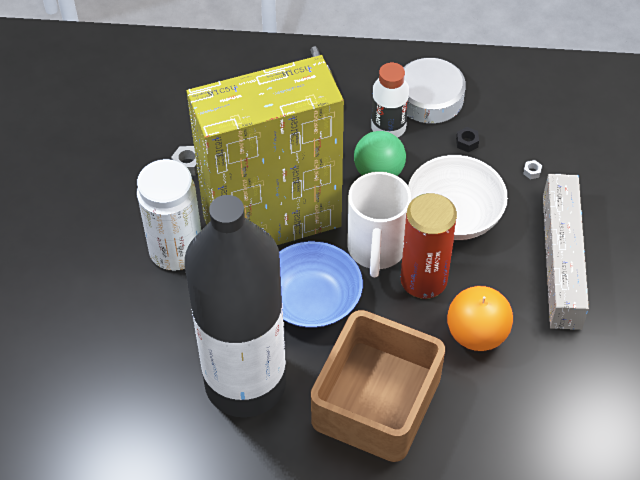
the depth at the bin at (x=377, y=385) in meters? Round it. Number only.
1.3

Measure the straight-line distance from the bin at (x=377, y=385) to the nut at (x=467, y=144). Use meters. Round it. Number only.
0.3

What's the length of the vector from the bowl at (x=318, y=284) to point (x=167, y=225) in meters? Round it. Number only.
0.2

